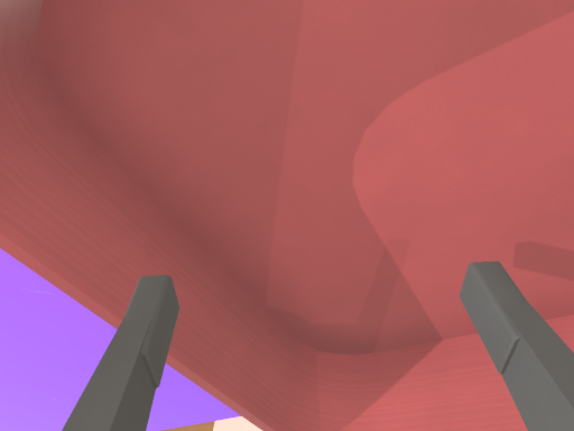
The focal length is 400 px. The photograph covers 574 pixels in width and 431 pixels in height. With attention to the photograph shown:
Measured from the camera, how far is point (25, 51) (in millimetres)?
141

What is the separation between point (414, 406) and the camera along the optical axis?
8.98 inches

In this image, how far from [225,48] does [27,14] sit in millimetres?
66

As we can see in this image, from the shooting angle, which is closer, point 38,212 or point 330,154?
point 38,212

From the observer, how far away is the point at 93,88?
157 millimetres

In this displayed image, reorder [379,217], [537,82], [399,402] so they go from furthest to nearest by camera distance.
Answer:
[399,402]
[379,217]
[537,82]

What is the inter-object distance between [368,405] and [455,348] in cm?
6.3

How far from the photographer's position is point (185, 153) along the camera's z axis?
0.17 metres

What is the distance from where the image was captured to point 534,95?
5.51 inches

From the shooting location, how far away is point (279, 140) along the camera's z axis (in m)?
0.16

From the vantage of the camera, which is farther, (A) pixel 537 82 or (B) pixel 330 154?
(B) pixel 330 154

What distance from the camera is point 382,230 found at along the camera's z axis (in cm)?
19.1

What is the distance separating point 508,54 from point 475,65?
0.01 m

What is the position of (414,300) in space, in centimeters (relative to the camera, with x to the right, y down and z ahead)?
(7.2, 4.8, 22.3)

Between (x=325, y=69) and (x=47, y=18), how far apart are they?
0.10 meters

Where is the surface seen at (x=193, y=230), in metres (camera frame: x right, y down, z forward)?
(-0.048, 0.008, 0.205)

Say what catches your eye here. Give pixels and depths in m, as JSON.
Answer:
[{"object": "bin", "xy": [299, 189], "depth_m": 0.179}]

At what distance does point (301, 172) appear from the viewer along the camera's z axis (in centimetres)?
17.3
